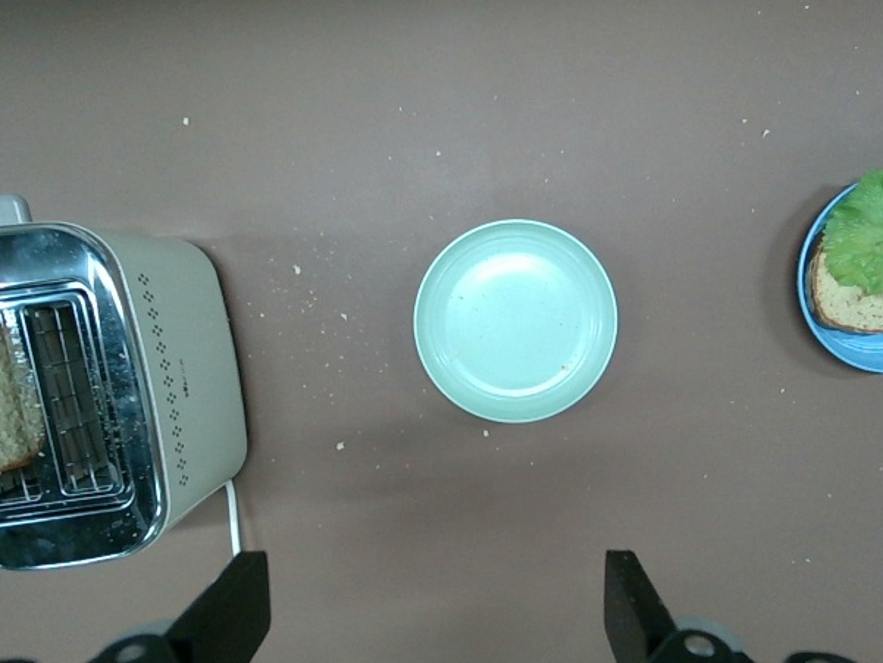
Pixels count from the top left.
**Question:** If you push the toaster toward the centre of the photo, on which side of it are you, left or right?
A) left
B) right
**Answer:** A

**Question:** If I nudge the toaster horizontally to increase its separation from the gripper, does it move left or right?
A) left
B) right
**Answer:** A

